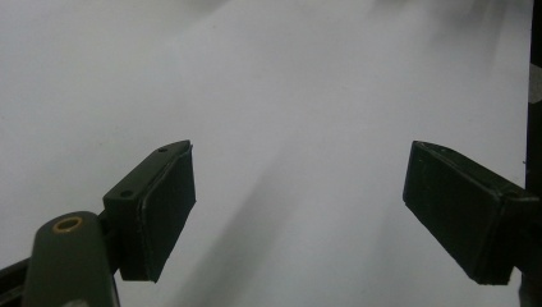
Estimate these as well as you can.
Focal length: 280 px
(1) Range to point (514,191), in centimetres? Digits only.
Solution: 6.7
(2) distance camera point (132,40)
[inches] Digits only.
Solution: 8.2
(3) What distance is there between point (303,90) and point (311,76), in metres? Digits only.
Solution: 0.017
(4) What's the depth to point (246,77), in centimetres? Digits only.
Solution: 20.7
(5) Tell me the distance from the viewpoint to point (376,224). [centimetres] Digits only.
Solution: 16.3
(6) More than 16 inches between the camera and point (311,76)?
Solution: Nope.
